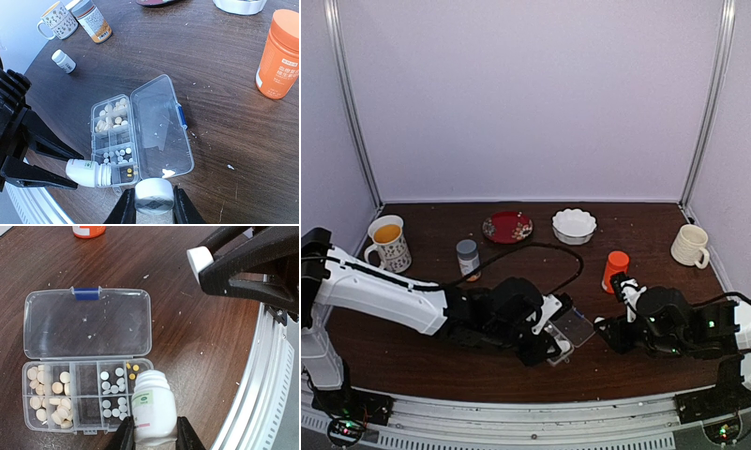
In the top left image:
> What's the distance to the surface at column 159, row 112 from the camera position?
about 220 millimetres
> Is the lid at column 161, row 135 more than 100 millimetres from where the picture was taken?
yes
> Quick check: how far is the white cap at column 153, row 196 from the lid at column 161, row 135?
about 130 millimetres
> Which is the far one, the surface at column 94, row 178 or the white cap at column 153, row 196?
the surface at column 94, row 178
